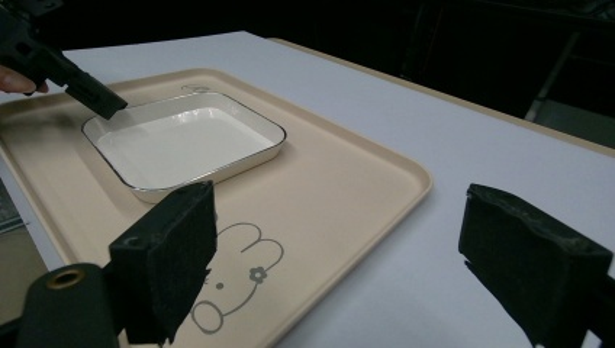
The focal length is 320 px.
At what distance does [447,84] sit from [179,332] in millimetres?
1823

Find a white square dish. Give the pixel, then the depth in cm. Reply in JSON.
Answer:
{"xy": [182, 142], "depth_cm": 31.6}

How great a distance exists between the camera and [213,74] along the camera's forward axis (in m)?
0.46

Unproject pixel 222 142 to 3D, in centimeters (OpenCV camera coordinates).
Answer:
(-8.4, -3.2, 31.8)

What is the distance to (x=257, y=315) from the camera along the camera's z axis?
0.18 metres

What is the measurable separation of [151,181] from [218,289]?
4.92 inches

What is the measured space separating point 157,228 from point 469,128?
1.307ft

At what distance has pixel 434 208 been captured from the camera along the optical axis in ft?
0.86

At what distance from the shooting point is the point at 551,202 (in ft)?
0.92

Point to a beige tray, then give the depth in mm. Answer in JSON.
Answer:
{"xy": [341, 180], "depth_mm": 281}

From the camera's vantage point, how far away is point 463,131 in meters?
0.38

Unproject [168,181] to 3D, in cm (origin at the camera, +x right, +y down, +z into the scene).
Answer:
(-11.6, 0.6, 26.6)

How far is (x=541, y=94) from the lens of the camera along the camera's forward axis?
144.2 centimetres

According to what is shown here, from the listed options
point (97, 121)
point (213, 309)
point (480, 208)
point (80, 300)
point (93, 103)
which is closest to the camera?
point (80, 300)

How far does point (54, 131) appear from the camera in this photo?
0.32m

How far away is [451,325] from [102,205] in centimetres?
25.6

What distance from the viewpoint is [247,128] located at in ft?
1.14

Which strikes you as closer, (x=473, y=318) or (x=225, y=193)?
(x=473, y=318)

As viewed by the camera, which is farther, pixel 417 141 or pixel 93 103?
pixel 417 141
